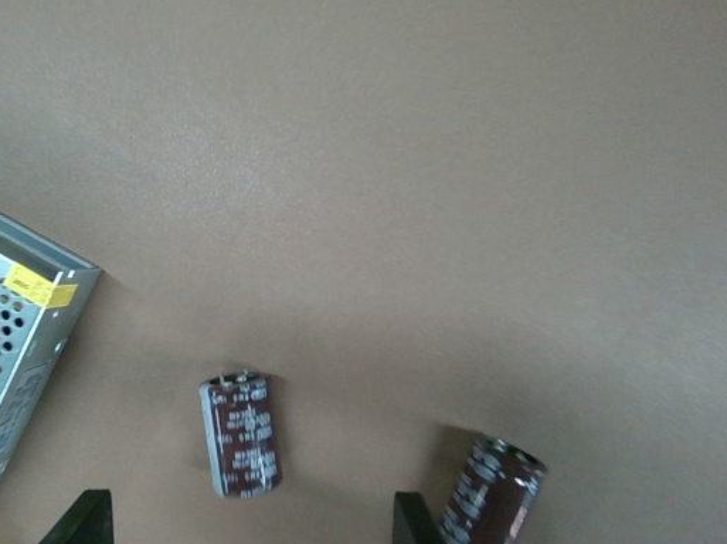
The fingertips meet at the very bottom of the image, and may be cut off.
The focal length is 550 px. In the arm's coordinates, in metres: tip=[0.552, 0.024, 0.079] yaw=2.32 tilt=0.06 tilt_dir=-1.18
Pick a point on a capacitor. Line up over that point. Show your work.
Capacitor: pixel (245, 469)
Going straight down, the gripper lands at: (271, 458)
Gap right in the image ≈ -0.011 m
Gap up in the image ≈ -0.003 m
Image right, in the arm's axes = (cos(yaw), sin(yaw)) = (cos(2.32), sin(2.32)) = (-0.681, 0.732)
Image up, in the arm's axes = (-sin(yaw), cos(yaw)) = (-0.732, -0.681)
Move = gap right * image right + gap up * image up = -0.011 * (-0.681, 0.732) + (-0.003) * (-0.732, -0.681) = (0.010, -0.006) m
Goal = tip + move = (0.552, 0.024) + (0.010, -0.006) = (0.562, 0.018) m
Distance to move = sqrt(0.010^2 + (-0.006)^2) = 0.012 m
Already lined up (within 0.02 m)? 0.012 < 0.02, so yes
